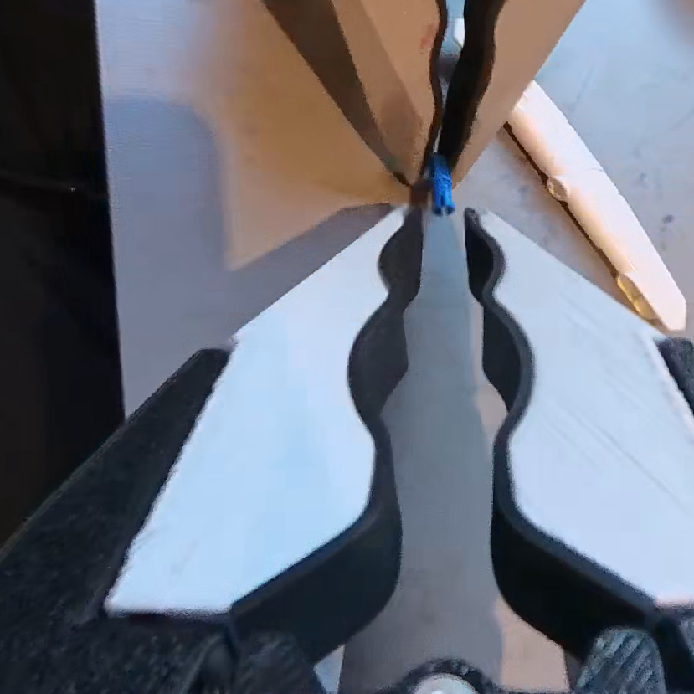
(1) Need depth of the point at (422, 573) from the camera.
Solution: approx. 6.3 in
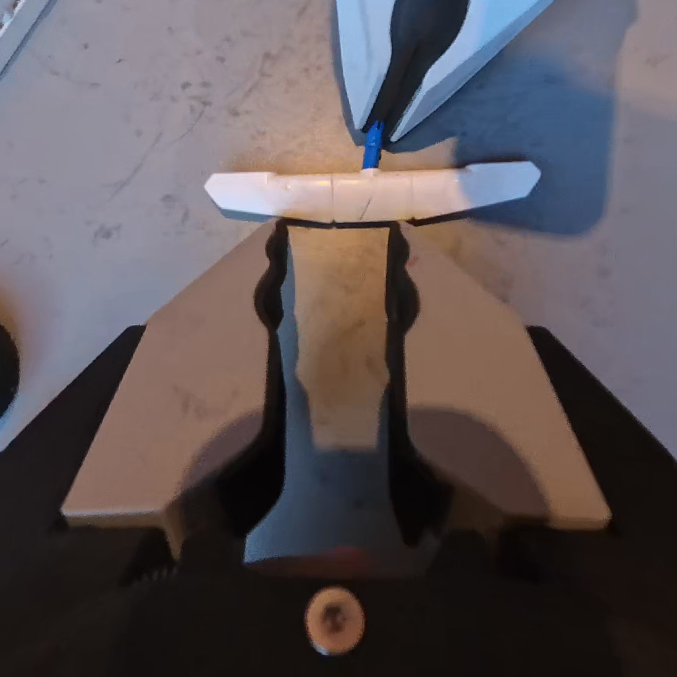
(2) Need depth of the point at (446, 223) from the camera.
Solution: approx. 5.9 in
